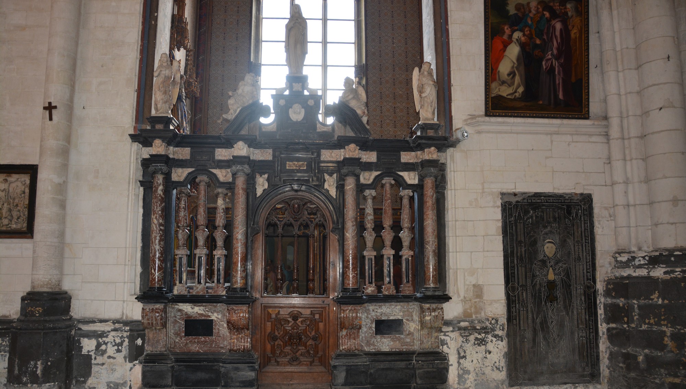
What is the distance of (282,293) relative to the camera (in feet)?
23.0

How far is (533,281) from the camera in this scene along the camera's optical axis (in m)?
7.02

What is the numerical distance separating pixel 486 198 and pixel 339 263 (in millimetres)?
2204

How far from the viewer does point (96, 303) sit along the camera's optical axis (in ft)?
22.1

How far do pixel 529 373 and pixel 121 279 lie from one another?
17.9ft

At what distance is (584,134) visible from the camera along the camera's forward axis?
7375mm

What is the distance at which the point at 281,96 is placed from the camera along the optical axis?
23.6ft

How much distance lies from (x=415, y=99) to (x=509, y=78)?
1384 mm

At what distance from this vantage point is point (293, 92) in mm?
7168

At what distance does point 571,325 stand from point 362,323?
2.81 metres

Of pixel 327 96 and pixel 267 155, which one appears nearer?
pixel 267 155

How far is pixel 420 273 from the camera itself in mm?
6941

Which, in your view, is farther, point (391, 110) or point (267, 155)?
point (391, 110)

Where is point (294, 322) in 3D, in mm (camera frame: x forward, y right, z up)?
(6875, -636, -1681)

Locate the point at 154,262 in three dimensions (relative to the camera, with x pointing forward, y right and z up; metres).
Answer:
(6.64, -2.38, -0.85)

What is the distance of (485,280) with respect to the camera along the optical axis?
23.0ft

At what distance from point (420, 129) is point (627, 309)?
3.49 meters

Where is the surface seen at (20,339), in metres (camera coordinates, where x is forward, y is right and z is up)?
(6.17, -3.80, -1.71)

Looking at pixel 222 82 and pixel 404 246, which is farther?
pixel 222 82

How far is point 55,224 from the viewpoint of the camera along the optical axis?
21.6 ft

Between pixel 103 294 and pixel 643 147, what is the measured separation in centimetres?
737
